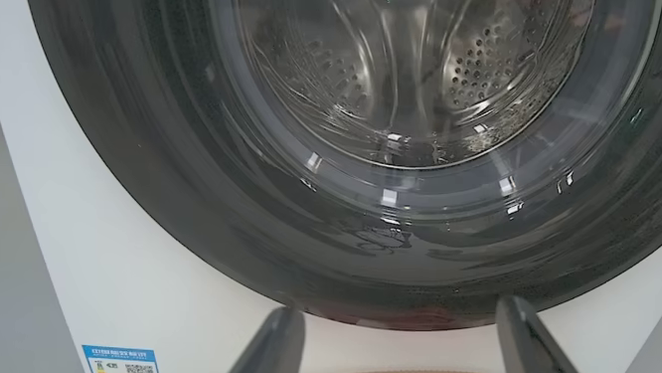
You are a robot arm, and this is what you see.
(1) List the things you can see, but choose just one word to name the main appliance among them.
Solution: Washer
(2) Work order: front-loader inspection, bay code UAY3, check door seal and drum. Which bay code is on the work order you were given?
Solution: The bay code is UAY3.
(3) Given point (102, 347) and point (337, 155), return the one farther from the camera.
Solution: point (102, 347)
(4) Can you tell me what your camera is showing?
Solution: I see the front of a white front-loading washing machine with a dark round door and a metal drum behind the glass, with two gripper fingers at the bottom edge.
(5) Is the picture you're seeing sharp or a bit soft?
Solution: It's a bit soft, with the gripper fingers at the bottom looking blurry.
